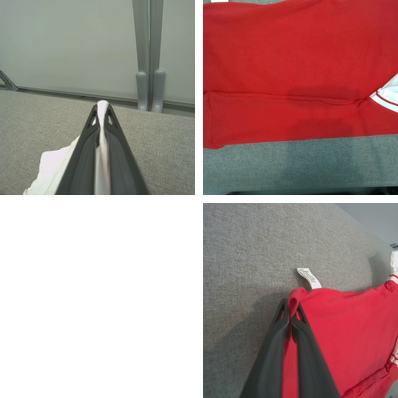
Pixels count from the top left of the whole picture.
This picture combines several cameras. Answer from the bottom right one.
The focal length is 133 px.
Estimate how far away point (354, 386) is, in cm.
18.9
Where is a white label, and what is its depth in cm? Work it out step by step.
Location: (309, 278)
Edge pixels: (301, 267), (318, 288)
Size in the image = sqrt((318 - 301)^2 + (288 - 267)^2) = 27 px
Actual size ≈ 3.1 cm
Depth = focal length * actual size / size in the image = 133 * 3.1 / 27 = 15.3 cm
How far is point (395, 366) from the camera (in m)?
0.265
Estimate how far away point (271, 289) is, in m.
0.126
